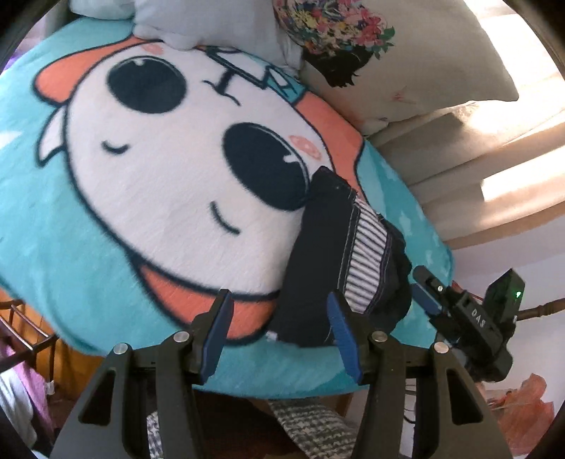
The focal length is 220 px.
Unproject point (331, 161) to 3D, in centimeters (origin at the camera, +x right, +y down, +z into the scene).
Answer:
(6.5, -9.8, 26.8)

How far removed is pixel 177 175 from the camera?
15.1 cm

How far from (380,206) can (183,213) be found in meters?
0.290

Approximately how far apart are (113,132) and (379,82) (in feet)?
1.004

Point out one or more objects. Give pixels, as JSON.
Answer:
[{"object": "turquoise cartoon blanket", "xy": [88, 254]}, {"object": "dark pants", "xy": [318, 261]}, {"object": "wooden rail", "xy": [25, 325]}]

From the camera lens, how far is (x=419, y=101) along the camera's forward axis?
21.7 cm

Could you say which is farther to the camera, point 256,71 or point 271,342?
point 256,71

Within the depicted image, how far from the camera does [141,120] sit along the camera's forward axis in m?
0.140

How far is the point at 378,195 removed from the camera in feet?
1.070

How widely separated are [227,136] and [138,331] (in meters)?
0.182

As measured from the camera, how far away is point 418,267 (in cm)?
20.3

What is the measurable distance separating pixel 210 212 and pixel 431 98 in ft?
1.040

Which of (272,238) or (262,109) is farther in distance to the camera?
(262,109)

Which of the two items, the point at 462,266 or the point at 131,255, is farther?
the point at 462,266

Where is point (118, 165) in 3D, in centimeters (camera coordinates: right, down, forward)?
(-12.4, -5.4, 12.5)

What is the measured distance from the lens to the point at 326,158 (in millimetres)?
263

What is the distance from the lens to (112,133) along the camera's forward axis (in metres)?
0.122

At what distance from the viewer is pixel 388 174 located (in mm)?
368
